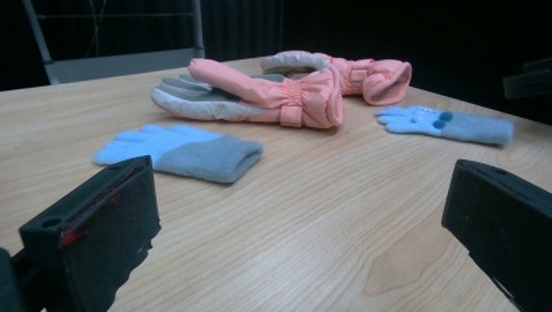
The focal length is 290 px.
- camera proximity the blue knit glove at (182, 151) vs point (115, 43): the blue knit glove at (182, 151)
- depth reading for point (74, 184): 8.4 in
- far object point (327, 172) vs point (161, 270): point (327, 172)
